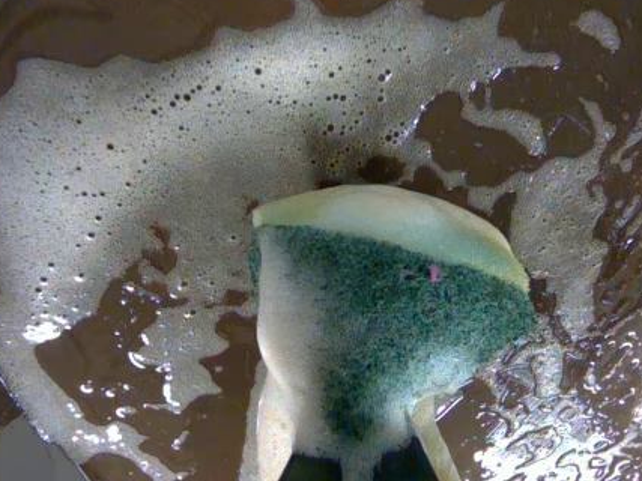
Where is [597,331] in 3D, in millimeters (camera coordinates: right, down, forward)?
(80, 26, 134)

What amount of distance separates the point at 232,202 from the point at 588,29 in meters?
0.083

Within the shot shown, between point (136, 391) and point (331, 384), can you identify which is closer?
point (331, 384)

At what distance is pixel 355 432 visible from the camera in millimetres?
75

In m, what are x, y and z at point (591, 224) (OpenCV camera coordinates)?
(0.068, -0.004, 0.118)

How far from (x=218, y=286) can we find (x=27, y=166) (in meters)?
0.045

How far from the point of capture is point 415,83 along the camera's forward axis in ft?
0.325

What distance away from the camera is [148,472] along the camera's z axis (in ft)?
0.458

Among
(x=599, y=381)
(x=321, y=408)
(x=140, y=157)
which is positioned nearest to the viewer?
(x=321, y=408)

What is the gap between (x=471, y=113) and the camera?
0.337 ft

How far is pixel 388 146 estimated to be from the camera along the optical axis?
10.4 cm

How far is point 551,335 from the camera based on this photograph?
0.435ft

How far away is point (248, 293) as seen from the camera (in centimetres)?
11.7

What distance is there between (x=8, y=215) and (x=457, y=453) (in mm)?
137

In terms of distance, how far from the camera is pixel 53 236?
0.107 m

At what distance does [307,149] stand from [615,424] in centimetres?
13.8

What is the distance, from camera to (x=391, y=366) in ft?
0.262

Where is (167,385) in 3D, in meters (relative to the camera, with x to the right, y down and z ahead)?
(-0.039, 0.037, 0.127)

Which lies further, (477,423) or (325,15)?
(477,423)

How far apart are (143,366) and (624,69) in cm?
13.1

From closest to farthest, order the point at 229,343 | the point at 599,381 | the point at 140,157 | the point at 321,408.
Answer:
the point at 321,408, the point at 140,157, the point at 229,343, the point at 599,381

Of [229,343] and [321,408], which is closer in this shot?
[321,408]
